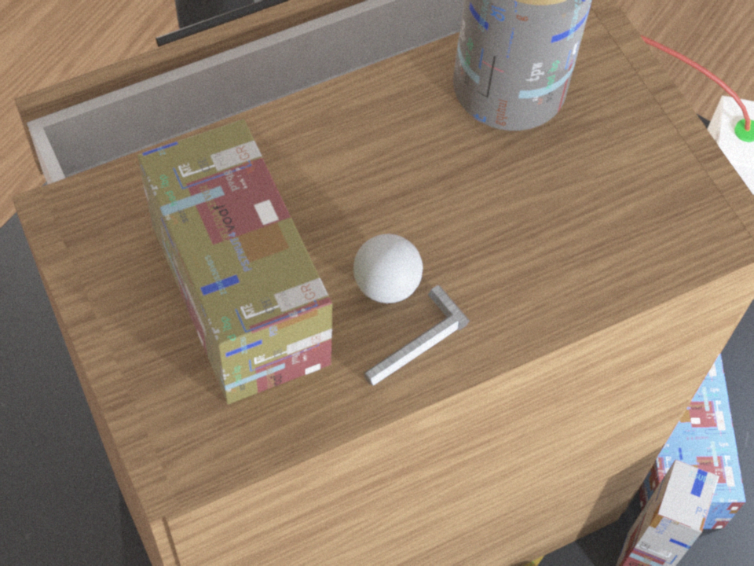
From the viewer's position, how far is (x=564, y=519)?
1172 mm

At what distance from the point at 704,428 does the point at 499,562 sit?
22.6 cm

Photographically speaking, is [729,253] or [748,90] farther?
[748,90]

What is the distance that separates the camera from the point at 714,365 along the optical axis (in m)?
1.272

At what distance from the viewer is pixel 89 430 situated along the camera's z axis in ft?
4.266

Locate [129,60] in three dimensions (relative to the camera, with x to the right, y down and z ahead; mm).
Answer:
(-163, -147, 906)

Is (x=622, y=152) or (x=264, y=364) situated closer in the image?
(x=264, y=364)

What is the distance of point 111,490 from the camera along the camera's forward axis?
1273 millimetres

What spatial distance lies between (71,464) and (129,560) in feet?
0.362

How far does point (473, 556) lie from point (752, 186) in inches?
20.53

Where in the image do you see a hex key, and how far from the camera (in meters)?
[423,339], 0.786 meters

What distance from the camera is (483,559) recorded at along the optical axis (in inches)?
45.60

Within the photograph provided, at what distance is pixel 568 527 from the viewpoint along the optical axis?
1208mm

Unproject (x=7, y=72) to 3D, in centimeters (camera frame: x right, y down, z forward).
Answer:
(-62.7, -35.6, 233.0)

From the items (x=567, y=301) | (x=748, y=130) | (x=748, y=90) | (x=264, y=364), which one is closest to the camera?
(x=264, y=364)

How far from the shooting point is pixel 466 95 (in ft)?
2.797

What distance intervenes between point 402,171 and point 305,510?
0.215 m

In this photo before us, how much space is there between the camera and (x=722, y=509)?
1.227 metres
